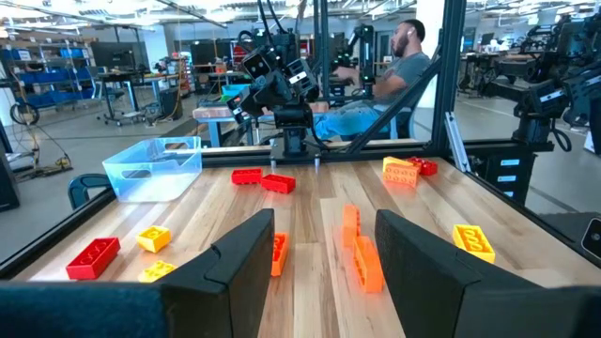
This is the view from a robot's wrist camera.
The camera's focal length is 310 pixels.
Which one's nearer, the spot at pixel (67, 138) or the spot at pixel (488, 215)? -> spot at pixel (488, 215)
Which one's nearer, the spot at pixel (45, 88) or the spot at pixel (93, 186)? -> spot at pixel (93, 186)
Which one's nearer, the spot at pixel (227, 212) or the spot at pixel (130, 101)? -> spot at pixel (227, 212)
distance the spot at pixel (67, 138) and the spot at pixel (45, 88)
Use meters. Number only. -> 0.70
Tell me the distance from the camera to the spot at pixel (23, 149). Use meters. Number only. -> 3.58
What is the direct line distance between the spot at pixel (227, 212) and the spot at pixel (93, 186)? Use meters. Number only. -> 0.30
